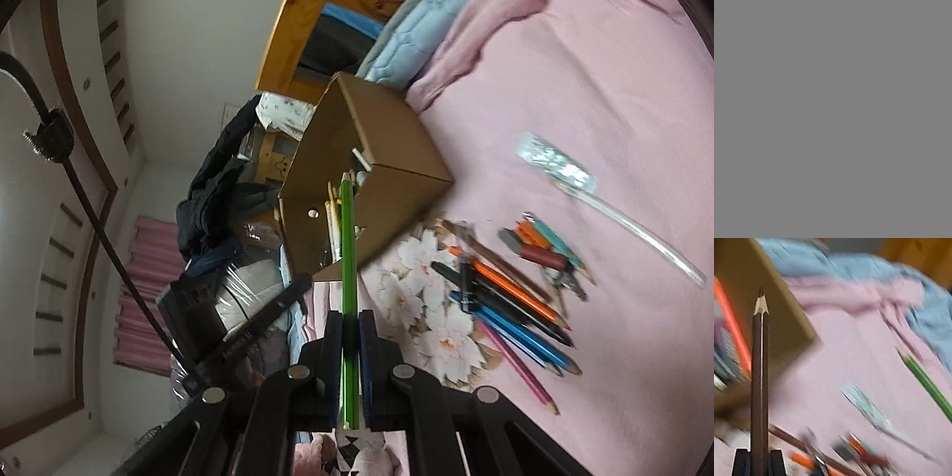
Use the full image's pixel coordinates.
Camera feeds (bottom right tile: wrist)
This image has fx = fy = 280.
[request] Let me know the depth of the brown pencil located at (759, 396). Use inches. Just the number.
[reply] 4.4
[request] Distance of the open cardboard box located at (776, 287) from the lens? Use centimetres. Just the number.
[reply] 24.3
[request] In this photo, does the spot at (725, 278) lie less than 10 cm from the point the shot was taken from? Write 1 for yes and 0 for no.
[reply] 0
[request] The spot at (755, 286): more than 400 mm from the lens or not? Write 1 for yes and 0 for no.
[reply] 0
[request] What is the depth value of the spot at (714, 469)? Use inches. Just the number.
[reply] 8.3
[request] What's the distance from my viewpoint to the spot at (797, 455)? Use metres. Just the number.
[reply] 0.258
